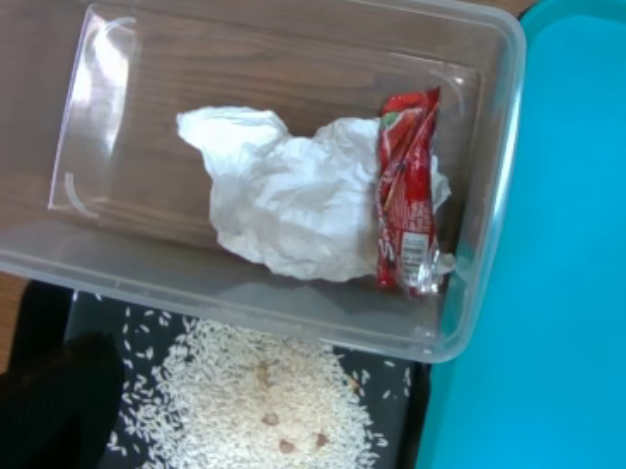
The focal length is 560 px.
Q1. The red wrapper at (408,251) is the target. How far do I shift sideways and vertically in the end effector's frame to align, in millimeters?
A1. 12 mm to the right and 125 mm down.

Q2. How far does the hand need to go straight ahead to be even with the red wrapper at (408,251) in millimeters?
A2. 209 mm.

